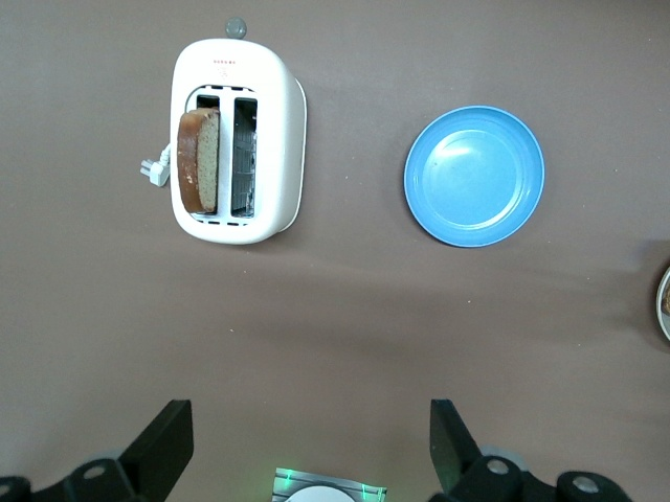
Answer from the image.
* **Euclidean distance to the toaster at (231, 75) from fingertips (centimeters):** 37.9
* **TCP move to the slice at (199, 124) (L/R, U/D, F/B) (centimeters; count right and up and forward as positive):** (-12.3, +16.7, +23.7)
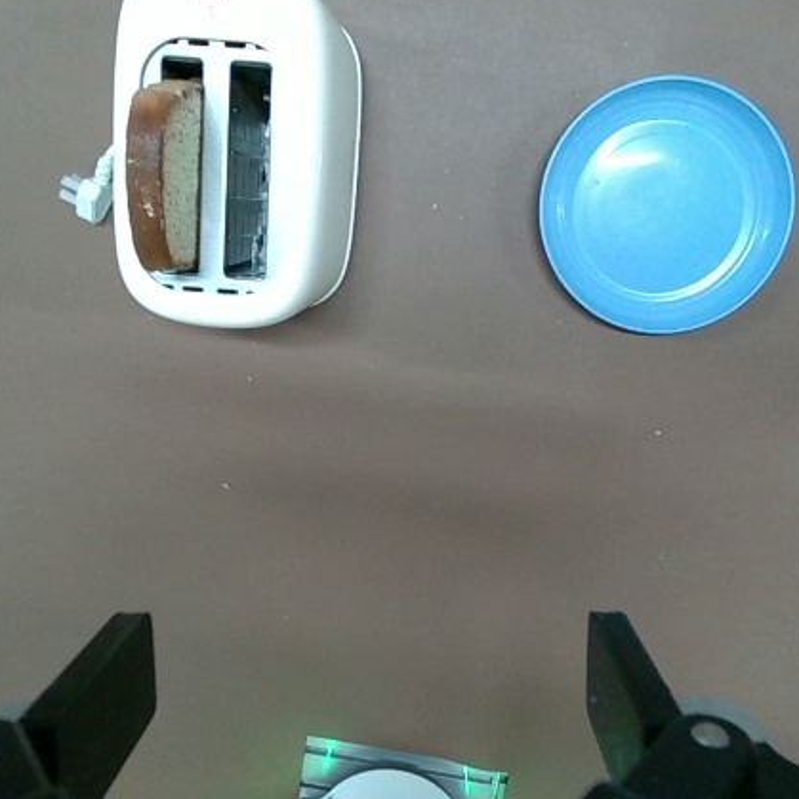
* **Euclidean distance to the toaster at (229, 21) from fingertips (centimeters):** 37.9
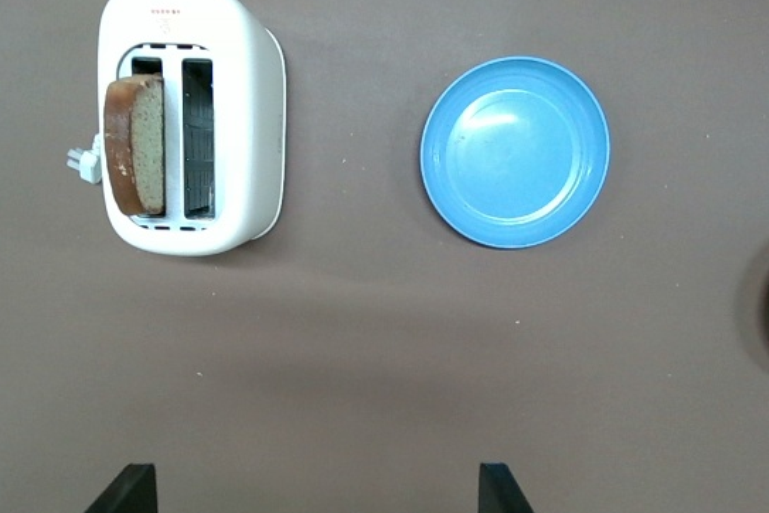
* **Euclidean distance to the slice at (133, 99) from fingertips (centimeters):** 32.5
